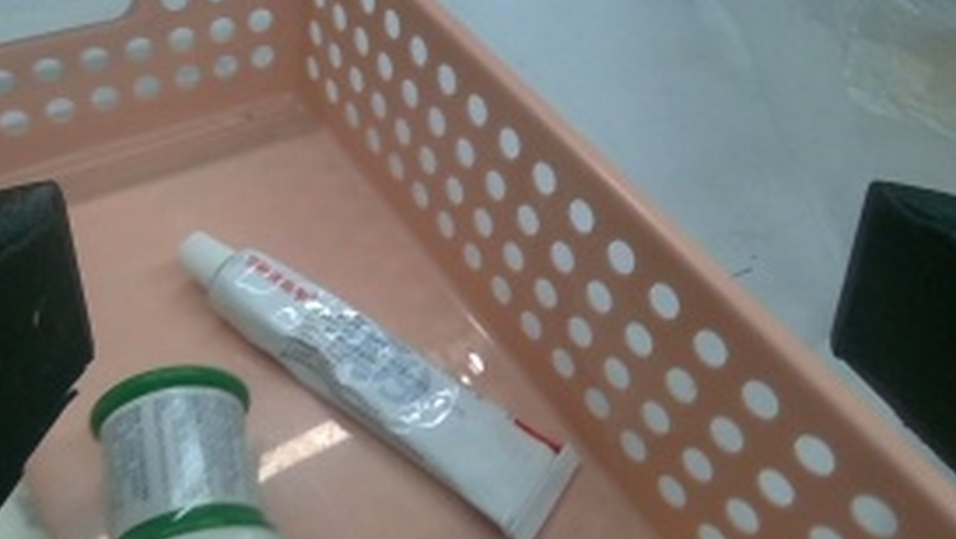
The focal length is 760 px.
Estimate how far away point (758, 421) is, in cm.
16.6
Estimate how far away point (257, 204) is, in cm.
26.8
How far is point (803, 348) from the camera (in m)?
0.156
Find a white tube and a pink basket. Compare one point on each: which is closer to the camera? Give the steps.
White tube: pixel (383, 379), depth: about 21.6 cm
Pink basket: pixel (660, 306), depth: about 17.9 cm
Compare the depths: 17.9 < 21.6
Closer to the camera: pink basket
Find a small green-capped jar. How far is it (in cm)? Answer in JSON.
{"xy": [187, 509], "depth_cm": 16.0}
